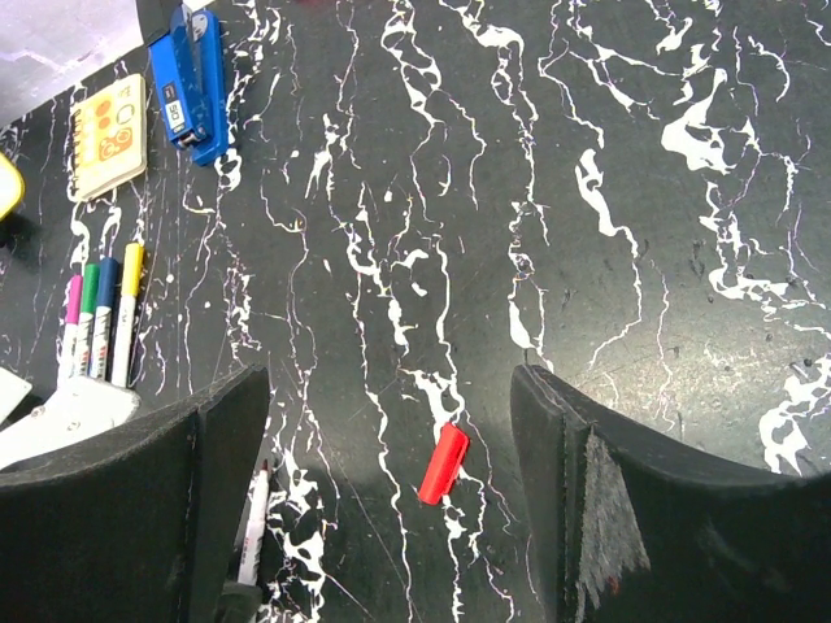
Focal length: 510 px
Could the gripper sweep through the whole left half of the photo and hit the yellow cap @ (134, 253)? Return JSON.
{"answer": "yes"}

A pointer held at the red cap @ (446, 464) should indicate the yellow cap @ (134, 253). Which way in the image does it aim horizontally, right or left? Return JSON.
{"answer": "left"}

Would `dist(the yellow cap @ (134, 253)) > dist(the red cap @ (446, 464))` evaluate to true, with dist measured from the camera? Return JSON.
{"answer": "yes"}

